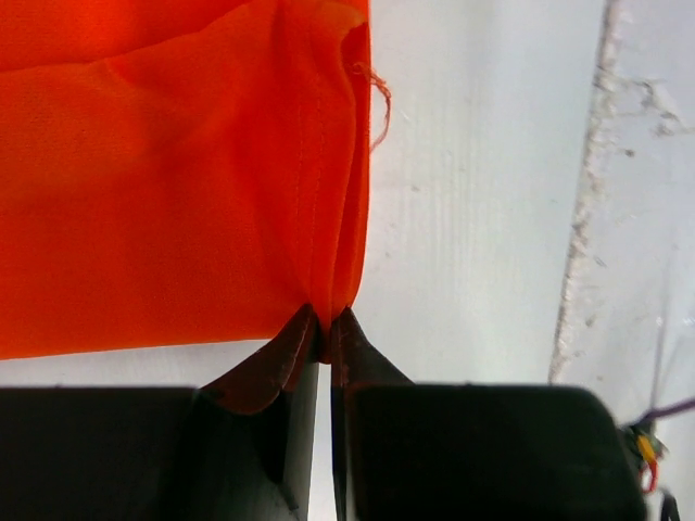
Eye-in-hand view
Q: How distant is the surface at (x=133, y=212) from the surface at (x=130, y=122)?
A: 3.2 centimeters
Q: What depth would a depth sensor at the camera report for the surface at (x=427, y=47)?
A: 18.8 centimeters
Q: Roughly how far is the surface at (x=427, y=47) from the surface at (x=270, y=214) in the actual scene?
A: 10.8 centimeters
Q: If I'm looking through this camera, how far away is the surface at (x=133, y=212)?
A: 15.7 centimeters
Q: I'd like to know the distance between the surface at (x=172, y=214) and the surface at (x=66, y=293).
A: 4.9 centimeters
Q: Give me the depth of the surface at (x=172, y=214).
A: 15.8 centimeters
